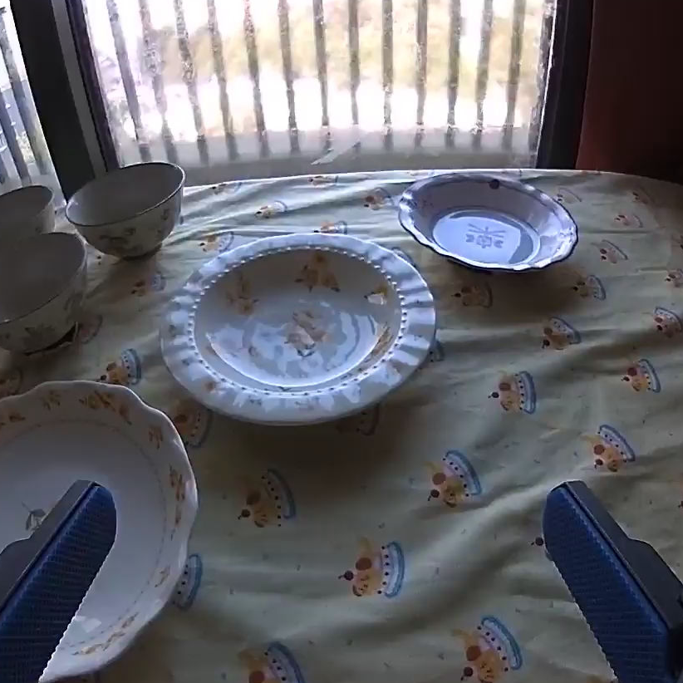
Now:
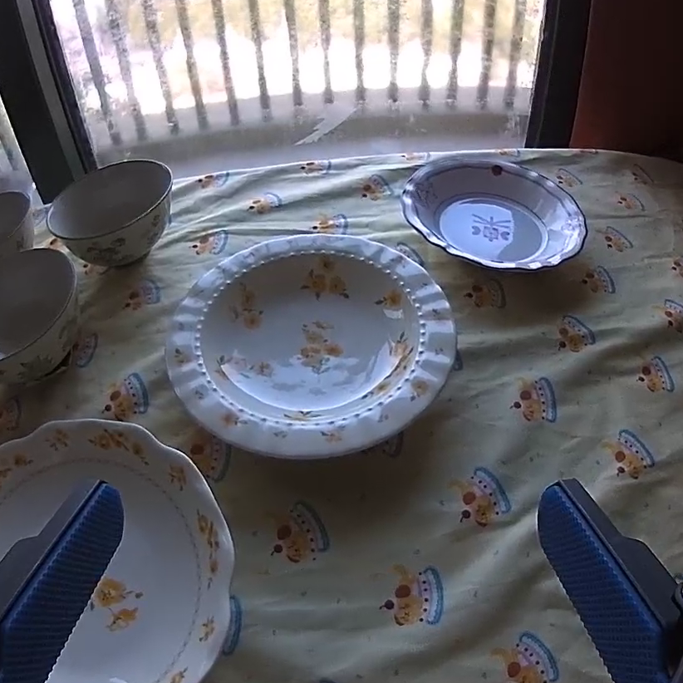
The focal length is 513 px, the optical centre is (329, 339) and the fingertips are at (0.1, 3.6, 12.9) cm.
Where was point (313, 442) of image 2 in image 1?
[287, 410]
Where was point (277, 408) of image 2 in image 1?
[259, 382]
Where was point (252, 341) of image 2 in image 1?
[243, 325]
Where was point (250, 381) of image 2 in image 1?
[237, 359]
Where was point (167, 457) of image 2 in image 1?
[149, 417]
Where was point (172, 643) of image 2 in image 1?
[130, 591]
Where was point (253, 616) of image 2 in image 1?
[214, 574]
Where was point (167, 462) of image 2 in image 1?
[148, 421]
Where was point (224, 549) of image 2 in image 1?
[189, 501]
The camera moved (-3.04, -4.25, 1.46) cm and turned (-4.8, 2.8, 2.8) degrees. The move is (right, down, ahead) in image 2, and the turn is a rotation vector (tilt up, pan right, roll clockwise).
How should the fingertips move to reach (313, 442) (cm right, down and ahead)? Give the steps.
Same point in image 1: (287, 410)
Lens distortion: small
Without the rotation = (287, 410) rotated by (4.8, -2.8, -2.8) degrees = (265, 369)
Parallax in y = 369 − 442 = -73 px
Pixels from centre = 369 − 339 = 30 px
Depth = (focal length × move down − pixels from centre × move ahead) ÷ parallax = (513 × (-4.25) − 30 × 1.46) ÷ (-73) = (-2180.25 − 43.8) ÷ (-73) = -2224.05 ÷ (-73) = 30.5 cm
Right of the camera = (x − centre x) × depth ÷ focal length = (313 − 329) × 30.5 ÷ 513 = -1.0 cm
Down from the camera = (y − centre y) × depth ÷ focal length = (442 − 339) × 30.5 ÷ 513 = 6.1 cm
Offset = (right, down, depth) − fingertips = (-1.0, 6.1, 30.5) − (0.1, 3.6, 12.9) = (-1.1, 2.5, 17.6) cm
Between the fingers? no
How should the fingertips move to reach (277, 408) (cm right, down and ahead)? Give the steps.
Same point in image 1: (259, 382)
Lens distortion: small
Without the rotation = (259, 382) rotated by (4.8, -2.8, -2.8) degrees = (235, 343)
Parallax in y = 343 − 408 = -65 px
Pixels from centre = 343 − 339 = 4 px
Depth = (focal length × move down − pixels from centre × move ahead) ÷ parallax = (513 × (-4.25) − 4 × 1.46) ÷ (-65) = (-2180.25 − 5.84) ÷ (-65) = -2186.09 ÷ (-65) = 33.6 cm
Right of the camera = (x − centre x) × depth ÷ focal length = (277 − 329) × 33.6 ÷ 513 = -3.4 cm
Down from the camera = (y − centre y) × depth ÷ focal length = (408 − 339) × 33.6 ÷ 513 = 4.5 cm
Offset = (right, down, depth) − fingertips = (-3.4, 4.5, 33.6) − (0.1, 3.6, 12.9) = (-3.5, 0.9, 20.7) cm
Between the fingers? no
